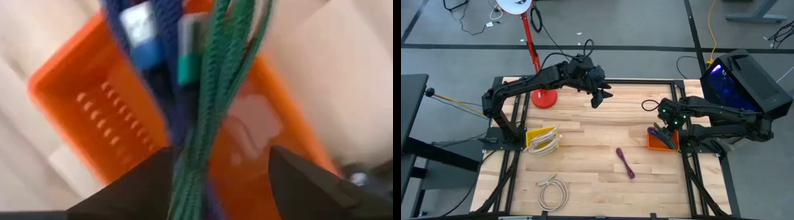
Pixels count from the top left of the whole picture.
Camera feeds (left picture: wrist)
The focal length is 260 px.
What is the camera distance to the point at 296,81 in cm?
18.3

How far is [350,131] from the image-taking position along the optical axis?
0.610ft

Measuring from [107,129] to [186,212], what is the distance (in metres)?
0.078

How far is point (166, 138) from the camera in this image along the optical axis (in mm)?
201

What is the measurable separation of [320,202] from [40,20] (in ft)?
0.761

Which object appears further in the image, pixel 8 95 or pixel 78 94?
pixel 8 95

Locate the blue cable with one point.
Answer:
(143, 13)

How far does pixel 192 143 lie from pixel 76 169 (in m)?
0.181

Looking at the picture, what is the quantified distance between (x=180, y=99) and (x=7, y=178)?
0.870ft

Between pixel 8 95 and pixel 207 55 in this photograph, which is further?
pixel 8 95

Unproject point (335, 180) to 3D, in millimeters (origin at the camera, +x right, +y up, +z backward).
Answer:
(40, -20, -75)

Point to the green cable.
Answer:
(224, 70)

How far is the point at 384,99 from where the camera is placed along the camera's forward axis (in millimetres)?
175

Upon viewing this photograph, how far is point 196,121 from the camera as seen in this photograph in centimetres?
11.1

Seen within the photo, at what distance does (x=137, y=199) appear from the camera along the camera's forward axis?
0.062 meters

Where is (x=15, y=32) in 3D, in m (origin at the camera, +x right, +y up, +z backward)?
(-0.150, 0.065, -0.218)

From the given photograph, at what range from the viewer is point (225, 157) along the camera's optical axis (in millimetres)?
203

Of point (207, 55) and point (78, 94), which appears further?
point (78, 94)

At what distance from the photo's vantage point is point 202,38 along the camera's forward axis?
0.331 ft
